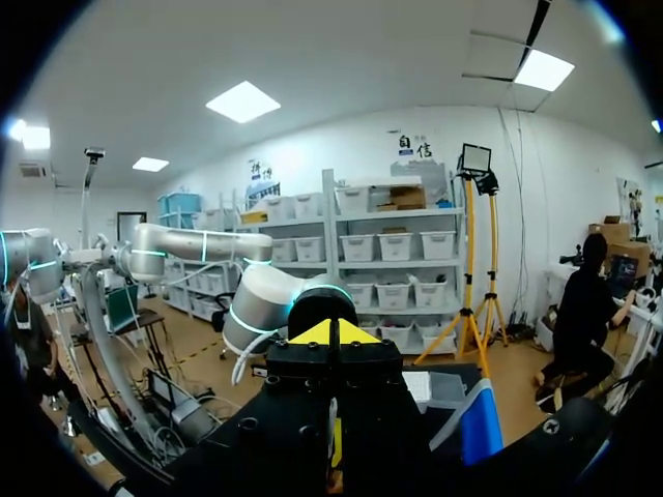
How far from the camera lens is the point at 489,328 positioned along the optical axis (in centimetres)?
146.0

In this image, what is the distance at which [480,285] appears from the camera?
1890mm

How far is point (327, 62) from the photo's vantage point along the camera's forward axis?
1368 mm

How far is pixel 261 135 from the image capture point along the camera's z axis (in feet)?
8.77

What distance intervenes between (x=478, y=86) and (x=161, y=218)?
4965 mm

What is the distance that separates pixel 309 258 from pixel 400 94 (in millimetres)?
1954

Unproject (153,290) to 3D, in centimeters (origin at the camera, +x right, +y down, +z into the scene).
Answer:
(-436.6, 116.5, 380.4)

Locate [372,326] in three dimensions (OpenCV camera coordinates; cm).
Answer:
(34.6, 80.2, 194.5)

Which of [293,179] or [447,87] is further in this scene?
[293,179]

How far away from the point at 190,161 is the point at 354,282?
137.26 inches

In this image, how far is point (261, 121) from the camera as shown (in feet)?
7.56

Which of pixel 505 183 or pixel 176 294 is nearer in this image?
pixel 505 183

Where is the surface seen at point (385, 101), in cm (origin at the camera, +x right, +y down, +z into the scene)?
(55.3, -154.7, 202.0)

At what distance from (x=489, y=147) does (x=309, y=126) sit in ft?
7.22

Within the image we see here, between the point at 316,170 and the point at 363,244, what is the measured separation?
119.2cm

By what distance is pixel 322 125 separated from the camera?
2.46 meters

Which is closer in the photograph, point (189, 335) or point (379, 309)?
point (379, 309)

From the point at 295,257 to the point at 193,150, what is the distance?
8.289ft

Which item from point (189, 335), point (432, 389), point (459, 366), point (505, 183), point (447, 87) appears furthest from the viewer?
point (189, 335)

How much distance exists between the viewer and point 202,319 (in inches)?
111.82

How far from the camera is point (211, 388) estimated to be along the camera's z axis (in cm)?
132.7

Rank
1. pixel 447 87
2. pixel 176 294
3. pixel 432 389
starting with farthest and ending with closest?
pixel 176 294 → pixel 447 87 → pixel 432 389

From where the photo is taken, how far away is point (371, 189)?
1.97m
